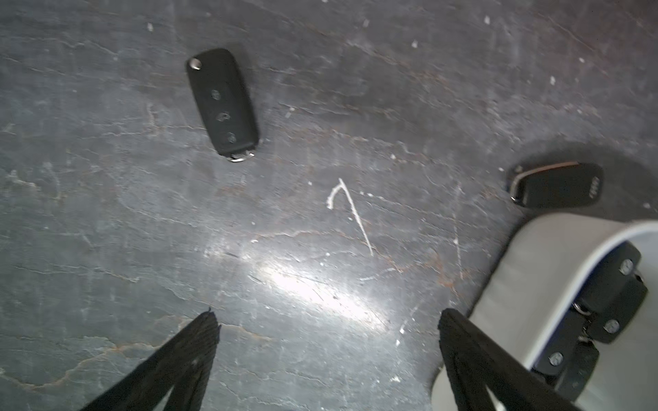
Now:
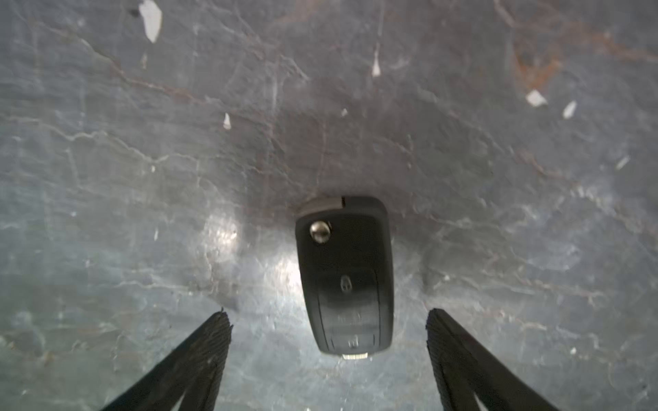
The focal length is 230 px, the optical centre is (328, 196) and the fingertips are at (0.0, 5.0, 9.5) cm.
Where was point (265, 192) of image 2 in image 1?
[175, 65]
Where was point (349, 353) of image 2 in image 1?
[234, 151]
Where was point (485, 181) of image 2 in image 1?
[294, 43]
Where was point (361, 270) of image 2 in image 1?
[224, 87]
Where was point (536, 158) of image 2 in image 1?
[317, 27]
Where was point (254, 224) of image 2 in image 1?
[172, 85]
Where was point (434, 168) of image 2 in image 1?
[263, 39]
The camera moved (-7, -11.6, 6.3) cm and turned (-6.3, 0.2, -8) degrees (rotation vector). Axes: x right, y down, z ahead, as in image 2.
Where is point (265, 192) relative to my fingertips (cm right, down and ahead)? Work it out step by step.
Same point in image 1: (175, 65)
Lens distortion: small, but non-square pixels can throw off triangulation
Depth by eye ≈ 8.8 cm
Right of the camera = (x − centre x) × depth / focal length = (265 − 328) × 8.8 / 230 = -2.4 cm
Down from the camera = (y − centre y) × depth / focal length = (192 − 196) × 8.8 / 230 = -0.2 cm
Offset = (right, down, depth) − fingertips = (-2.4, -0.2, 8.8) − (0.0, 5.0, 9.5) = (-2.4, -5.2, -0.7) cm
Between the fingers? no
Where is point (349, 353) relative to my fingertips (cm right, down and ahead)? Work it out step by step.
Same point in image 1: (234, 151)
Lens distortion: small
Corrected for the turn = (234, 151) rotated by (6.3, -0.2, 8) degrees = (239, 111)
Parallax in y = 111 − 353 = -242 px
Pixels from centre = 111 − 196 = -85 px
Depth = (focal length × move down − pixels from centre × move ahead) / parallax = (230 × (-11.6) − (-85) × 6.3) / (-242) = (-2668 − (-535.5)) / (-242) = -2132.5 / (-242) = 8.8 cm
Right of the camera ≈ 0.8 cm
Down from the camera ≈ 5.6 cm
Offset = (right, down, depth) − fingertips = (0.8, 5.6, 8.8) − (0.0, 5.0, 9.5) = (0.8, 0.6, -0.7) cm
Between the fingers? yes
